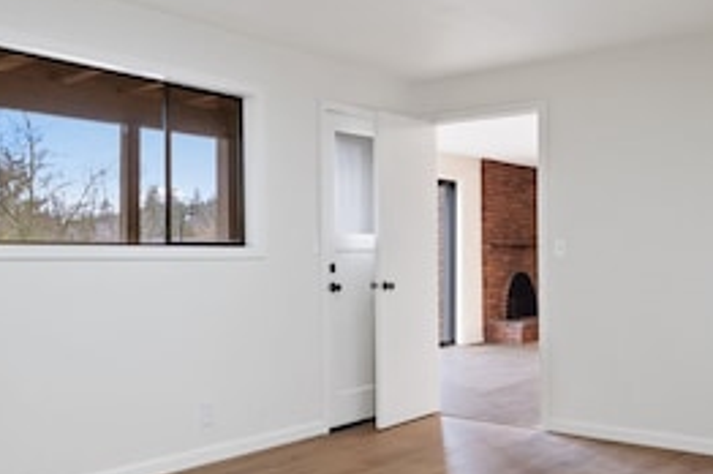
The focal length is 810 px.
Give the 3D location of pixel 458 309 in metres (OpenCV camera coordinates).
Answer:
(1.23, 0.97, 11.12)

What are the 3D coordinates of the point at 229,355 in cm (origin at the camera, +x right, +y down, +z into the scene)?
(-73, 67, 451)

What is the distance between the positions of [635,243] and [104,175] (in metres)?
3.28

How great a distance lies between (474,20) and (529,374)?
15.1 ft

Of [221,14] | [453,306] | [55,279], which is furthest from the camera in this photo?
[453,306]

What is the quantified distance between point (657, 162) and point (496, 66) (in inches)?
47.6

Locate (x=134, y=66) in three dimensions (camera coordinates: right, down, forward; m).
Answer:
(-1.13, -0.86, 4.02)

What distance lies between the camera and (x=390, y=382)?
18.4 feet

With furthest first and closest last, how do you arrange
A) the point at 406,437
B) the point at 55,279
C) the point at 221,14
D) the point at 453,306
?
1. the point at 453,306
2. the point at 406,437
3. the point at 221,14
4. the point at 55,279

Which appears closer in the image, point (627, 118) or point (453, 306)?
point (627, 118)

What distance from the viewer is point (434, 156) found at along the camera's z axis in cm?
632

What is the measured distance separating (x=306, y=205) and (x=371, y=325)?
116 cm

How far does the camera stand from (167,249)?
163 inches

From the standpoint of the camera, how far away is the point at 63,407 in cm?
356

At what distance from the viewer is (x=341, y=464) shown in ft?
14.6

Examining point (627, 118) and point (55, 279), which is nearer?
point (55, 279)

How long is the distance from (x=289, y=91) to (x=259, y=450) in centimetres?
217

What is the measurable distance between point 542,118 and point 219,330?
264 cm

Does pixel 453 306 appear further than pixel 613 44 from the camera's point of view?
Yes

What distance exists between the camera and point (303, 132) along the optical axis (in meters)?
5.13

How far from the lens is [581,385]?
18.3 ft

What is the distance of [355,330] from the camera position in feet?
18.5

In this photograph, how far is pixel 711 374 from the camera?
17.0 ft
